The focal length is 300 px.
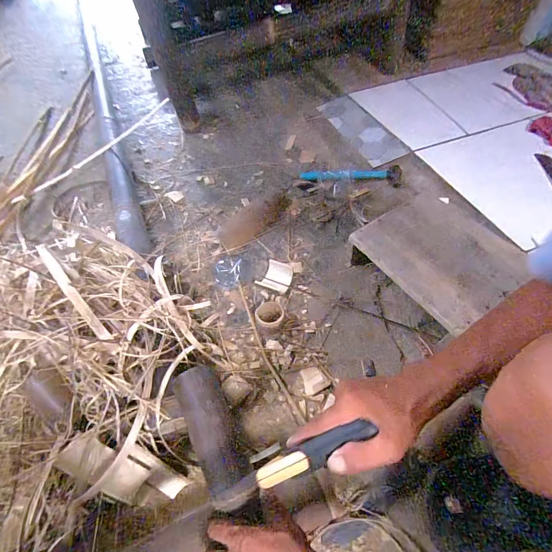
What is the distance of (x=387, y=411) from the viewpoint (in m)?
0.31

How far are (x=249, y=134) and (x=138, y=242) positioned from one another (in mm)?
563

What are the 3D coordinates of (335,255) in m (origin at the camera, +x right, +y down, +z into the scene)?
(0.144, -0.048, 0.732)

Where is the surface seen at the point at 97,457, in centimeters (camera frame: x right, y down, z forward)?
(-25.8, 26.3, 43.8)

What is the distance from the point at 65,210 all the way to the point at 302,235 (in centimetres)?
69.9

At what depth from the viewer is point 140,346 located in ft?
1.68

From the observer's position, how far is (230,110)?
963 millimetres

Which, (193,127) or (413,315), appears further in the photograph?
(193,127)

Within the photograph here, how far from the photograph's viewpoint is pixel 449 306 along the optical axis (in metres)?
0.53

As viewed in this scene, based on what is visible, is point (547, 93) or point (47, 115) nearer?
point (547, 93)

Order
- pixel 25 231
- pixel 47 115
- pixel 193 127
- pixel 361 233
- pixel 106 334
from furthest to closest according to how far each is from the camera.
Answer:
pixel 47 115 > pixel 193 127 > pixel 25 231 > pixel 361 233 > pixel 106 334

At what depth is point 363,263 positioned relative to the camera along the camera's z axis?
0.69 metres

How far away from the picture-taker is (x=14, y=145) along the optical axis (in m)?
1.07

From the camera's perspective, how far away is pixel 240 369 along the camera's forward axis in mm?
584

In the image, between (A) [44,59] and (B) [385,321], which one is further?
(A) [44,59]

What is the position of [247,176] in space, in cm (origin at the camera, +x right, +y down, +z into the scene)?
(-8.5, -30.2, 91.6)

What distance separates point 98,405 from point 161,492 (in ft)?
0.55

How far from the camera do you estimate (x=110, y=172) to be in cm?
90.2

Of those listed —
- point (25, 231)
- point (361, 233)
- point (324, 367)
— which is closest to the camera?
point (324, 367)

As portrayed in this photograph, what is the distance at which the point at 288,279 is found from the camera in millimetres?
697

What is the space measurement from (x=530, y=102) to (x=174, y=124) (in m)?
1.12

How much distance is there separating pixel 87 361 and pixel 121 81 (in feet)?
4.31

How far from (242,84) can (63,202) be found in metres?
0.63
